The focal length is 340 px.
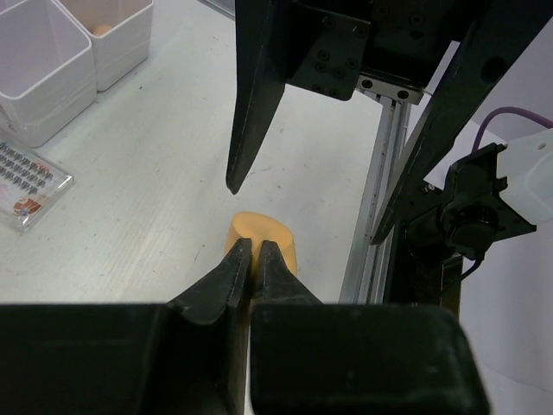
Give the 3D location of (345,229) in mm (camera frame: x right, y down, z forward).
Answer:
(90, 22, 405)

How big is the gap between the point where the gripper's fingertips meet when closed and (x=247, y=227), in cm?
1.0

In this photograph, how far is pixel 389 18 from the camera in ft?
0.484

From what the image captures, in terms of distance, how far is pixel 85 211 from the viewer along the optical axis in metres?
0.312

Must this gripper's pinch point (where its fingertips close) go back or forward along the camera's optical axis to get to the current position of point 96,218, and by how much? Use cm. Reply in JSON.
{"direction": "forward", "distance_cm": 16.3}

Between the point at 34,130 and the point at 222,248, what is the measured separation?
7.92 inches

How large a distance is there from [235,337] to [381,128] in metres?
0.487

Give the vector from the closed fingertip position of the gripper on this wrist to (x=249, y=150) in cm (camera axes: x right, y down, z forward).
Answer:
(-0.5, -4.6, 1.3)

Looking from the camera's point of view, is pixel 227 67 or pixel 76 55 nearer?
pixel 76 55

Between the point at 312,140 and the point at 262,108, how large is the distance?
29.4cm

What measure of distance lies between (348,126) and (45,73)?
0.369 m

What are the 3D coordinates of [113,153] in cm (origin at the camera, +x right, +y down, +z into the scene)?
(-16.0, -5.9, 34.5)

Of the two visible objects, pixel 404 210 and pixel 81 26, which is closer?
pixel 81 26

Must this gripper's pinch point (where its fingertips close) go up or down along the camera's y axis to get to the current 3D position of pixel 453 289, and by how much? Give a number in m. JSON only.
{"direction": "down", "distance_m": 0.083}

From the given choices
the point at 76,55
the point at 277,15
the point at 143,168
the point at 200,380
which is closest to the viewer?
the point at 200,380

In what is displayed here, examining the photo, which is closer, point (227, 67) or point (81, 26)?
point (81, 26)

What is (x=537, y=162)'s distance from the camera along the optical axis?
27.0 centimetres

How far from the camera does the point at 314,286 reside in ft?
1.182

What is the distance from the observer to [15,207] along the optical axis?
0.292 meters

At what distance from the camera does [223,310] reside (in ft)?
0.246

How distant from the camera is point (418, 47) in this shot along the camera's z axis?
0.512 ft

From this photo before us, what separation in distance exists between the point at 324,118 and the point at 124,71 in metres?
0.258

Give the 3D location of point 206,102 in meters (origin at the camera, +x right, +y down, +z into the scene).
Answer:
(-0.077, -0.132, 0.413)

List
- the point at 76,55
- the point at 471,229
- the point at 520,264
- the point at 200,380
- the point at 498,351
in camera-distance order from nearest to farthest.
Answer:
the point at 200,380 → the point at 76,55 → the point at 471,229 → the point at 498,351 → the point at 520,264

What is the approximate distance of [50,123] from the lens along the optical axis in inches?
12.33

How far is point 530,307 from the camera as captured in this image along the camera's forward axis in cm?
45.8

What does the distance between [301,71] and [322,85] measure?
14mm
